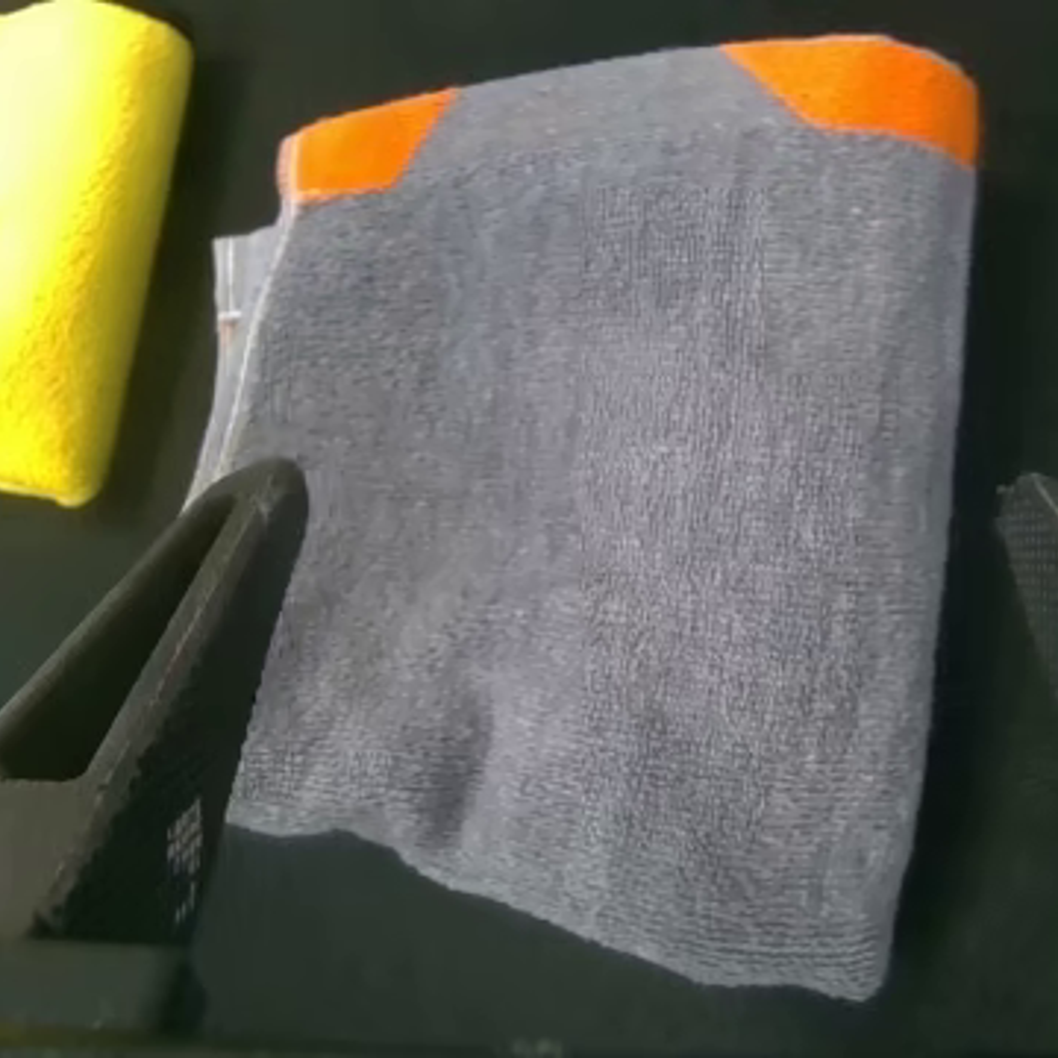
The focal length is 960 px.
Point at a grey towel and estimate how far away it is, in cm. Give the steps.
Location: (589, 357)
Edges: (542, 917), (608, 62)
Size in the image = √((608 - 542)² + (917 - 62)²) = 858 px
True size ≈ 17.3 cm
Distance = focal length × true size / size in the image = 960 × 17.3 / 858 = 19.4 cm
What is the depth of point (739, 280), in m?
0.183
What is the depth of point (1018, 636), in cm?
20.5
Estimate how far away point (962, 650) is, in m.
0.209
